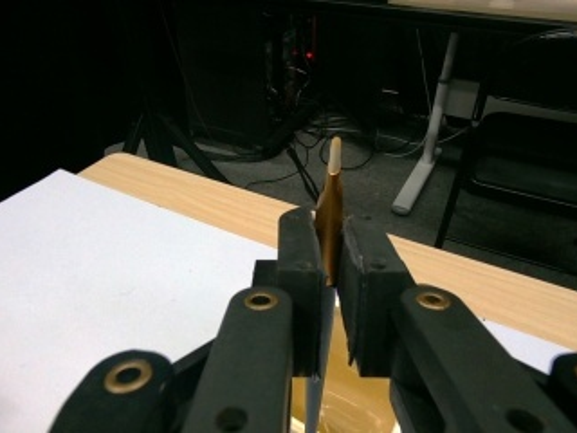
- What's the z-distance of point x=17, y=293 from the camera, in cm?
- Point x=17, y=293 sits about 41 centimetres away.
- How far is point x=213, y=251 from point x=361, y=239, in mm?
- approx 373 millimetres
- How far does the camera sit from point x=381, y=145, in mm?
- Its depth is about 1883 millimetres.
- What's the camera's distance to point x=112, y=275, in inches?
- Estimated at 17 inches.
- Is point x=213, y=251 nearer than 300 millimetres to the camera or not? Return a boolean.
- False
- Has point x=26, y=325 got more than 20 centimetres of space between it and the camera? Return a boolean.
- True
